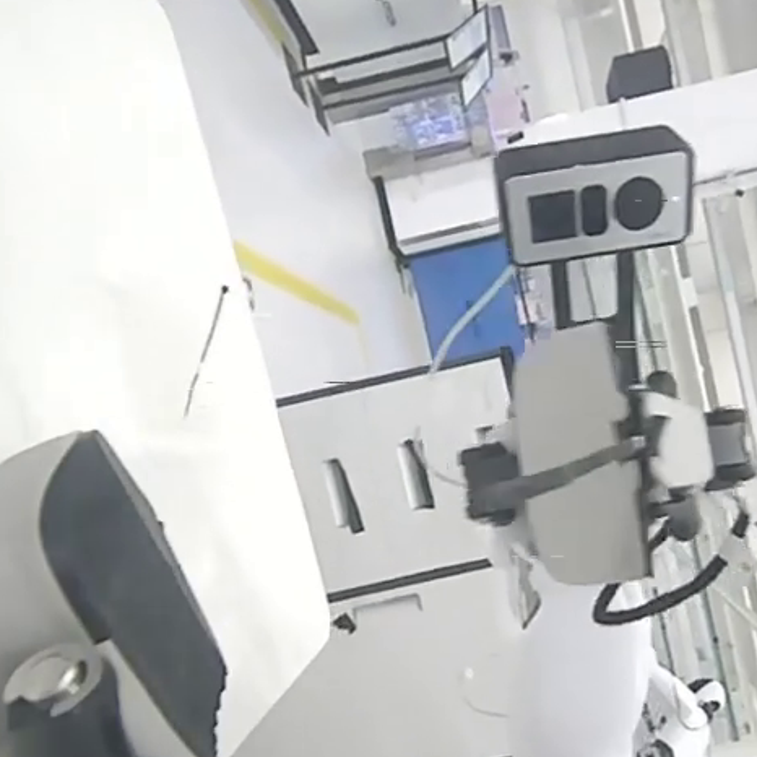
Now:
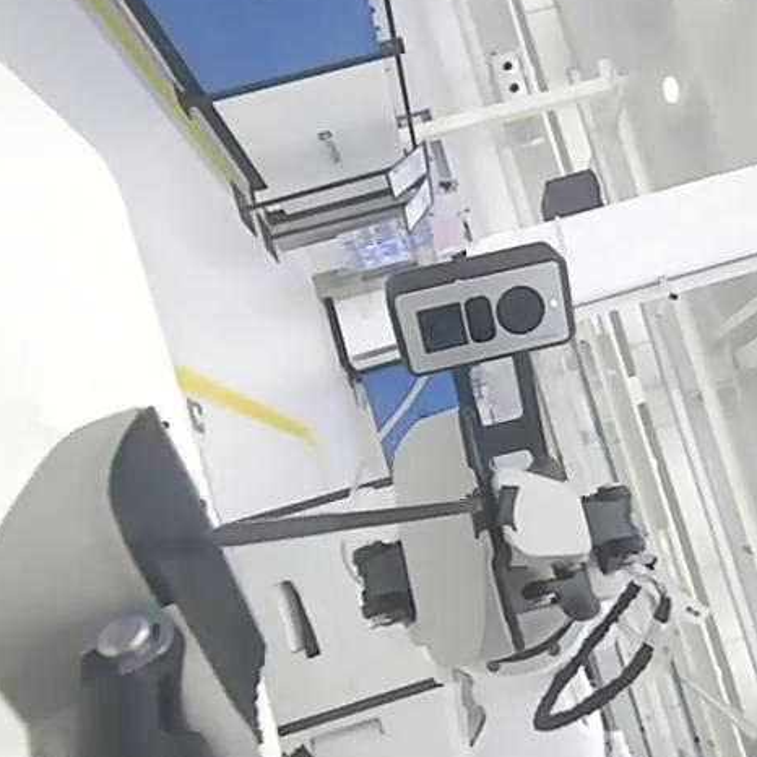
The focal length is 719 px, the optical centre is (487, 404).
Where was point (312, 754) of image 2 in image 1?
[354, 622]
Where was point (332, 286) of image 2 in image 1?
[382, 165]
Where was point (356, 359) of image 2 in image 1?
[405, 244]
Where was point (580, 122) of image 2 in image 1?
out of view
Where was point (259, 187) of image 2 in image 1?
[310, 51]
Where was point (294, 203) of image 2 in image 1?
[347, 71]
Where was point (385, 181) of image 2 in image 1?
[443, 49]
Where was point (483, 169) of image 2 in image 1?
[545, 41]
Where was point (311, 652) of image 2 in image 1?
[355, 527]
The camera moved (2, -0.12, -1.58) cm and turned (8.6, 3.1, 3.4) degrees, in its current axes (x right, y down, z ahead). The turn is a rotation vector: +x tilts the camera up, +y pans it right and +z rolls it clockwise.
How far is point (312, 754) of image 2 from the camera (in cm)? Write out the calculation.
In image 1: (354, 622)
Lens distortion: small
With the camera's turn undone = (354, 622) rotated by (-8.6, -3.1, -3.4) degrees = (321, 759)
Shift in x = 321 - 312 = 9 px, too small to triangulate
Estimated depth ≈ 125.3 cm
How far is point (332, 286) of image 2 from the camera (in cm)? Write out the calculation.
In image 1: (382, 165)
Lens distortion: small
With the camera's turn undone = (382, 165) rotated by (-8.6, -3.1, -3.4) degrees = (336, 286)
Shift in x = 336 - 332 = 4 px, too small to triangulate
Estimated depth ≈ 458.0 cm
